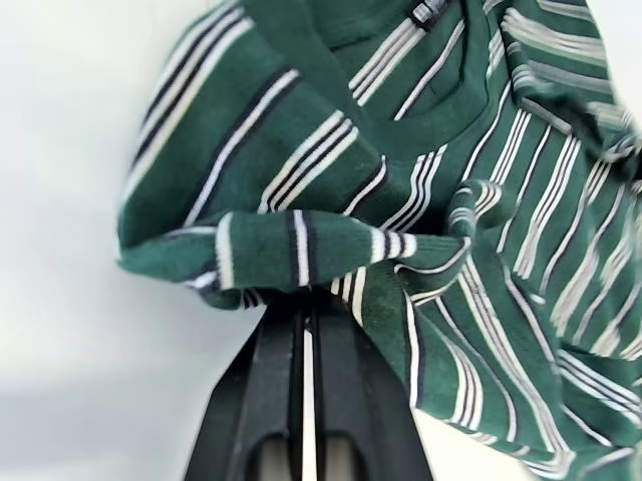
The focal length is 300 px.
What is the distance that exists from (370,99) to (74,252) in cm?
13.2

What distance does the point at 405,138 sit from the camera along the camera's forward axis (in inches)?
5.71

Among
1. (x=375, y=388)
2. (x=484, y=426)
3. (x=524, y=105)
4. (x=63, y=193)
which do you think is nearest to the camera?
(x=375, y=388)

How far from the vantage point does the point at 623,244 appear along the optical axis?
0.733 feet

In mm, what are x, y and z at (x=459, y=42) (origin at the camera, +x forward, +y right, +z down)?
(164, 76, -118)

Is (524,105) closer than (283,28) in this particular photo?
No

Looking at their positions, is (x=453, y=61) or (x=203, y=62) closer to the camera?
(x=203, y=62)

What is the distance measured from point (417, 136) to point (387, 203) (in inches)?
1.85

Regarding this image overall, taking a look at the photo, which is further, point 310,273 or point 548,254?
point 548,254

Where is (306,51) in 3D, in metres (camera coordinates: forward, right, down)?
(0.117, -0.005, -0.081)

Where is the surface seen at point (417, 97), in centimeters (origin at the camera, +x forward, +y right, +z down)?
(15.0, 4.8, -8.0)

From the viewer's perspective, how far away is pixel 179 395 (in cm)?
10.7

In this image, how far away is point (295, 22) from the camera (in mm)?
117

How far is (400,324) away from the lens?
101 mm

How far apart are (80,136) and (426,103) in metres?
0.14

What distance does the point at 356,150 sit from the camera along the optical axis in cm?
10.5

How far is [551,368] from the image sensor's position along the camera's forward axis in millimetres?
153

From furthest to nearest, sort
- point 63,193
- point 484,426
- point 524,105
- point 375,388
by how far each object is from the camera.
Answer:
point 524,105 > point 484,426 > point 63,193 > point 375,388

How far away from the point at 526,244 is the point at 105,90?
216mm

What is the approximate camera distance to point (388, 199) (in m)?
0.13

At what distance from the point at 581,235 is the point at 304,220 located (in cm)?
21.7

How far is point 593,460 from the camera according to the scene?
17.2 centimetres

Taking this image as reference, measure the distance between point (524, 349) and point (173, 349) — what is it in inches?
6.14
